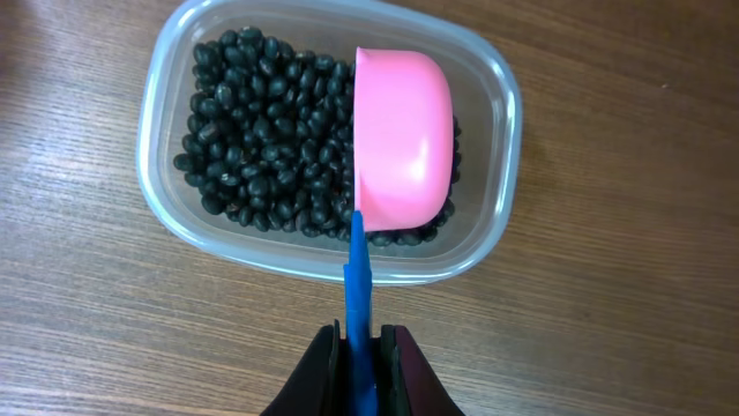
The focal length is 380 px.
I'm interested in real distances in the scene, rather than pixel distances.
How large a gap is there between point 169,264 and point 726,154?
0.386 metres

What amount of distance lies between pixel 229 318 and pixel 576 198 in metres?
0.237

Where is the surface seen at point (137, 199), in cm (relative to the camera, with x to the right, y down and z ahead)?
(-13.1, -0.5, 21.5)

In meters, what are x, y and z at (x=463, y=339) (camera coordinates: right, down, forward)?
(0.063, 0.084, 0.239)

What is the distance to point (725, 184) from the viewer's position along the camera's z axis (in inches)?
10.57

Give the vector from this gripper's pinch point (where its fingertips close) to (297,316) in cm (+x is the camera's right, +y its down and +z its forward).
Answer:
(-4.1, 3.1, 13.1)

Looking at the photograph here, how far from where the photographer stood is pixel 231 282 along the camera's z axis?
8.69 inches

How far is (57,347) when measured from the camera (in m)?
0.207

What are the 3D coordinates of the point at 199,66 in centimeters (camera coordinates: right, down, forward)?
(-7.4, -6.2, 16.5)

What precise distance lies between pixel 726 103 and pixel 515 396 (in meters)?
0.260

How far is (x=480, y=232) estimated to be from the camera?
170mm

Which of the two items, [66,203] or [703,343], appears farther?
[703,343]

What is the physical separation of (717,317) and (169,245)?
1.223 feet

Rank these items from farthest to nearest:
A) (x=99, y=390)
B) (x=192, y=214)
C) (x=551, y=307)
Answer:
(x=551, y=307)
(x=99, y=390)
(x=192, y=214)

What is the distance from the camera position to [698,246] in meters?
0.264

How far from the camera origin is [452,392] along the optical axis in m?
0.237

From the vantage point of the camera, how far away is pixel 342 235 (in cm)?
19.4

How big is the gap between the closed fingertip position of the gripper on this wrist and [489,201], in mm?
103

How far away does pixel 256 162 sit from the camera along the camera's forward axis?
0.184 metres

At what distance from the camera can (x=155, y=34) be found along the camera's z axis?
0.218 metres

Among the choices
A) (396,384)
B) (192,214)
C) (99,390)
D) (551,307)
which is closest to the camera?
(396,384)

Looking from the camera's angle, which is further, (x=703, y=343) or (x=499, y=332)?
(x=703, y=343)

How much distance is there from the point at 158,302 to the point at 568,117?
0.934 feet

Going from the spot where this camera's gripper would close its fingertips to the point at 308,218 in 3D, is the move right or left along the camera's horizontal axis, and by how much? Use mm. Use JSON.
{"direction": "left", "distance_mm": 29}

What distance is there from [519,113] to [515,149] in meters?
0.016

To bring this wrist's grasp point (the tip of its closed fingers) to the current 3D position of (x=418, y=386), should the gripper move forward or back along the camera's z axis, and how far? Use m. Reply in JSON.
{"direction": "back", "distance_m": 0.031}

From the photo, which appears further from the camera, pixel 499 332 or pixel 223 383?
pixel 499 332
